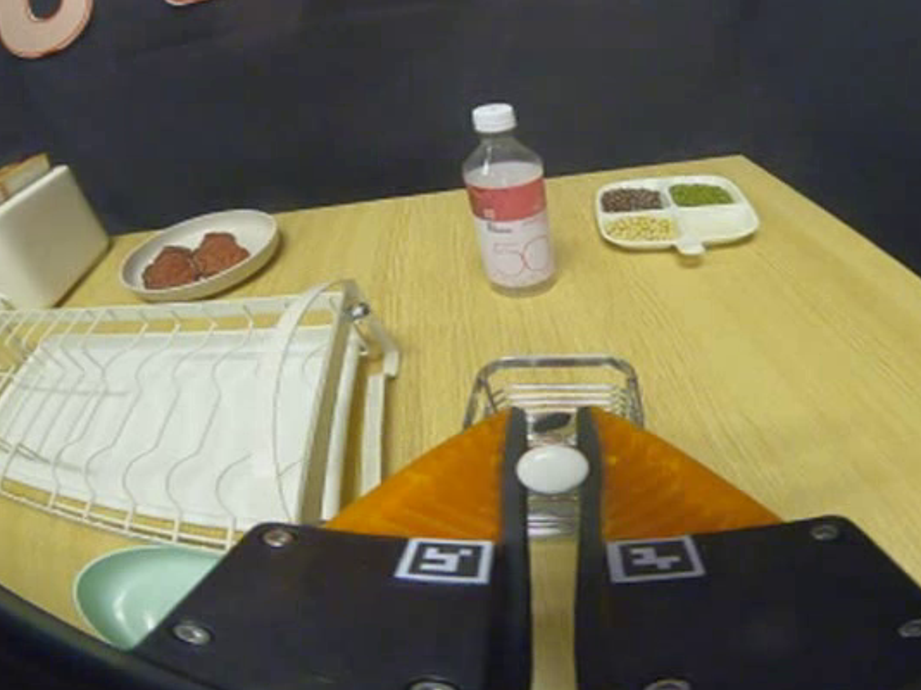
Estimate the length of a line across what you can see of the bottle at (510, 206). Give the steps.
Physical size: about 14.8 cm
Opposite edges: (487, 103), (530, 292)
Apparent size = sqrt((530 - 487)^2 + (292 - 103)^2) = 194 px
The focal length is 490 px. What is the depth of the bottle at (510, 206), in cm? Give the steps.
Distance from the camera = focal length * physical size / apparent size = 490 * 14.8 / 194 = 37.4 cm
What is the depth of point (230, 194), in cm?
53.9
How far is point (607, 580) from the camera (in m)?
0.065
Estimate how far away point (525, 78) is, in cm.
54.0
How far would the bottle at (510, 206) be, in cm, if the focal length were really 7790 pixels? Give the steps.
Distance from the camera = focal length * physical size / apparent size = 7790 * 14.8 / 194 = 594.3 cm
